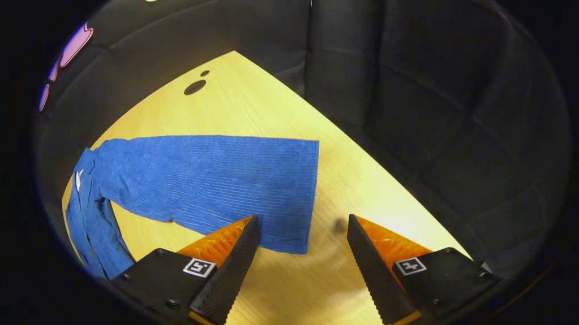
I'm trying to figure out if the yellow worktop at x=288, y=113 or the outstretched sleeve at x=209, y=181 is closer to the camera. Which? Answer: The outstretched sleeve
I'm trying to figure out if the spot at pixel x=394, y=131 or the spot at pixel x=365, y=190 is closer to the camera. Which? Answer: The spot at pixel x=365, y=190
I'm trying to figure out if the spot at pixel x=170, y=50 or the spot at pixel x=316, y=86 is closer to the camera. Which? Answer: The spot at pixel x=170, y=50
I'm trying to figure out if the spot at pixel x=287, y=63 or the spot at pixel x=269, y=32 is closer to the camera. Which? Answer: The spot at pixel x=269, y=32
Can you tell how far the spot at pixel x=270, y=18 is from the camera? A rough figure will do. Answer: 0.36m
